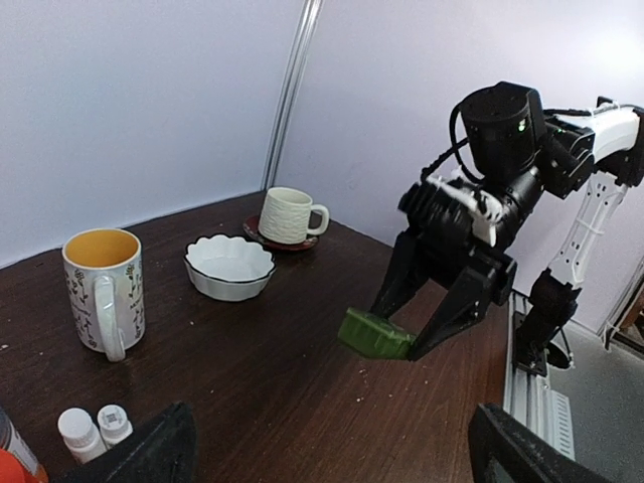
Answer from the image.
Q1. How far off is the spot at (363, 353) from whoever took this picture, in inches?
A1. 8.5 in

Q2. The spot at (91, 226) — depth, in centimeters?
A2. 52.1 cm

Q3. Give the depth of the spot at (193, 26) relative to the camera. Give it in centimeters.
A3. 52.8 cm

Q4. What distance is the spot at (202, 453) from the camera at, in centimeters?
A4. 25.9 cm

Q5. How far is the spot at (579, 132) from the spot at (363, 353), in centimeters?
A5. 30.3 cm

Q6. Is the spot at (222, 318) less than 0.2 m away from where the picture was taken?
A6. Nope

